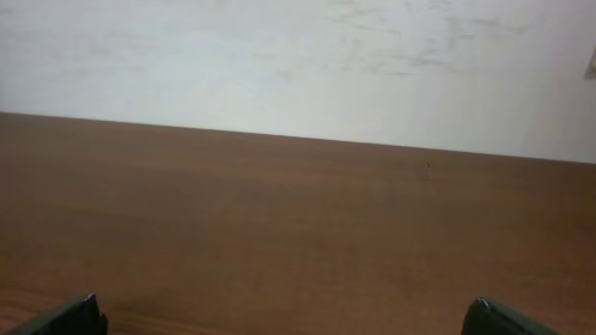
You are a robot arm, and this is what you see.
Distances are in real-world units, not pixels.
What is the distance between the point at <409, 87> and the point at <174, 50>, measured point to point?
Around 14.3 inches.

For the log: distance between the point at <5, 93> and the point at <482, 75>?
Around 30.9 inches.

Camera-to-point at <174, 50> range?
Around 23.4 inches.

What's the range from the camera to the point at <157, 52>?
Around 23.5 inches.

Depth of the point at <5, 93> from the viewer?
Around 25.9 inches.

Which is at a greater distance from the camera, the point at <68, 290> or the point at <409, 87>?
The point at <409, 87>.

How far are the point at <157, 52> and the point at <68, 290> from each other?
Around 15.7 inches.

